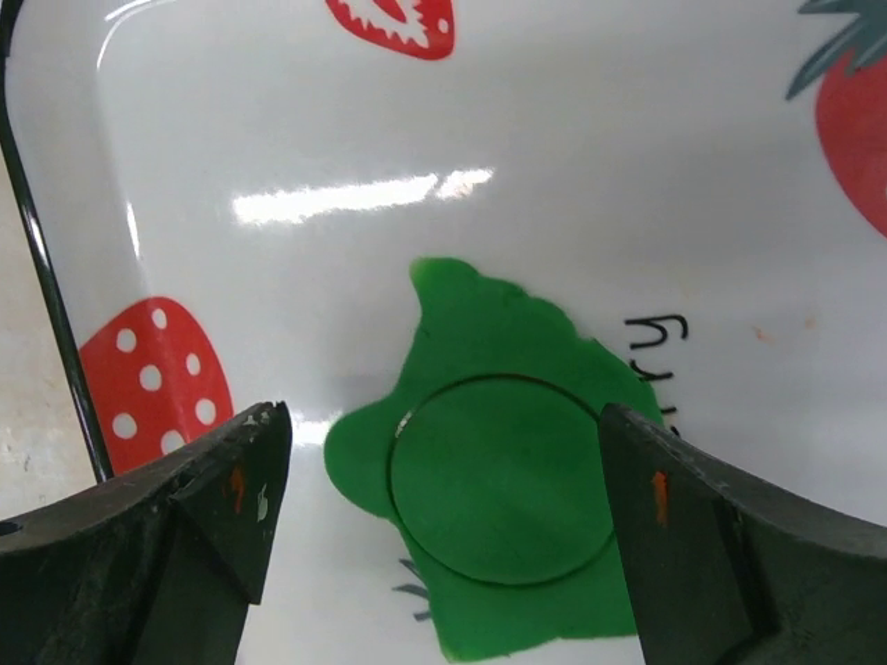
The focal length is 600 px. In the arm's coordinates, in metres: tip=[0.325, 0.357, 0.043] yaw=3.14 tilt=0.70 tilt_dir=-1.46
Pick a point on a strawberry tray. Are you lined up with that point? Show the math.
Strawberry tray: pixel (417, 207)
Where the gripper would land if lowered vertically: (447, 398)
Gap right in the image ≈ -0.008 m
Gap up in the image ≈ 0.052 m
Image right, in the arm's axes = (cos(yaw), sin(yaw)) = (cos(3.14), sin(3.14)) = (-1.000, 0.002)
Image up, in the arm's axes = (-sin(yaw), cos(yaw)) = (-0.002, -1.000)
Move = gap right · image right + gap up · image up = -0.008 · (-1.000, 0.002) + 0.052 · (-0.002, -1.000) = (0.008, -0.052) m
Goal = tip + move = (0.325, 0.357) + (0.008, -0.052) = (0.333, 0.305) m
Length of the move = √(0.008² + (-0.052)²) = 0.053 m
Lined up (within 0.02 m)? 0.053 ≥ 0.02, so no
